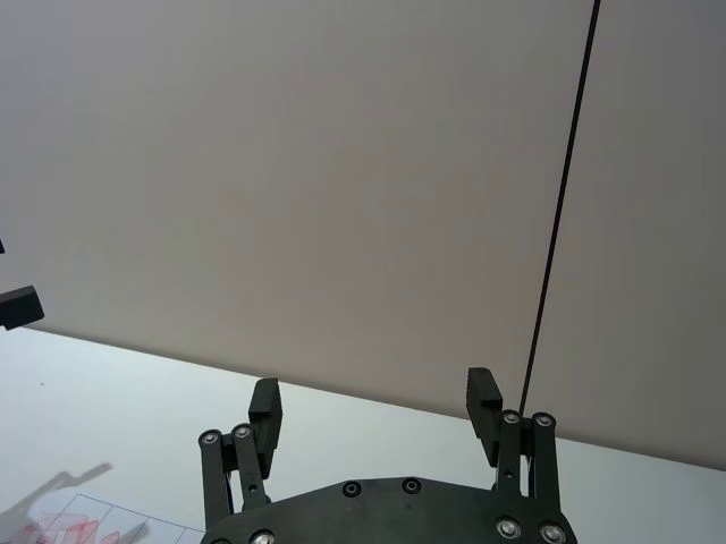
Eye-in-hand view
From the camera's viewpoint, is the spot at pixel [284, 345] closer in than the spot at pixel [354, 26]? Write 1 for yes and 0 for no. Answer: 0
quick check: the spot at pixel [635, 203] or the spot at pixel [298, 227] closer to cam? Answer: the spot at pixel [635, 203]
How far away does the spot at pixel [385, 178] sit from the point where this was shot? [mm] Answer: 387 millimeters
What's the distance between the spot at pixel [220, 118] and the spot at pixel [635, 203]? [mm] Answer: 358 millimeters
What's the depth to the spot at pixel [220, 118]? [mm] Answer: 404 millimeters
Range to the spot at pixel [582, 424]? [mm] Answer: 438 millimeters
